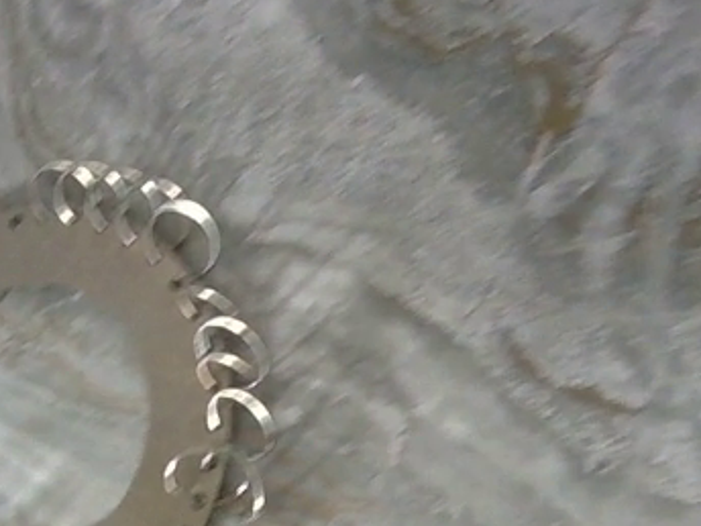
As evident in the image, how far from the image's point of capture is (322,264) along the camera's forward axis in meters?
0.235

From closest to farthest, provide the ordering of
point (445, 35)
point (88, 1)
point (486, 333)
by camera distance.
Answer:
point (486, 333), point (445, 35), point (88, 1)

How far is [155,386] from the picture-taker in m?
0.238

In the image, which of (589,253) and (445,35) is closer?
(589,253)

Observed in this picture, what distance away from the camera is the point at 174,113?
0.853ft

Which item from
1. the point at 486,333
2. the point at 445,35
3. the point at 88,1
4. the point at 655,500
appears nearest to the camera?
the point at 655,500

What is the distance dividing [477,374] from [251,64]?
0.121 m

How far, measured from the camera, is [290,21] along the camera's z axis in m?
0.257

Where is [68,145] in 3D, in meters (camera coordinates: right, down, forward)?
(-0.095, -0.039, 0.268)

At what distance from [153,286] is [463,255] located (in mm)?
96

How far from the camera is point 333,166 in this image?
0.791 ft

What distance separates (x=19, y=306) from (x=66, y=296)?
0.018 m

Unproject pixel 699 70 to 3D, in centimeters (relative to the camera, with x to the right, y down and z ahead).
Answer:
(9.3, -5.1, 22.1)

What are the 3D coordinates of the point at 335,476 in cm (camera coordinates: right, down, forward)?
(-0.4, 6.0, 21.8)

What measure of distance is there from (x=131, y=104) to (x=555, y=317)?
0.499 feet

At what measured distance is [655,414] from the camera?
0.202 meters

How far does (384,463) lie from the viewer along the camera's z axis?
0.216 m

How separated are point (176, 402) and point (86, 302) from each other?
4.6cm

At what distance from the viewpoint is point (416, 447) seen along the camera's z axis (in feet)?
0.704

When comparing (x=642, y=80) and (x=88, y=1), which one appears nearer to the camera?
(x=642, y=80)

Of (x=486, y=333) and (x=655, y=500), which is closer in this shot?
(x=655, y=500)

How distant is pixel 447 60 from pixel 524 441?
0.112m

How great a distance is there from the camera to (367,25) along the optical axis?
0.250m
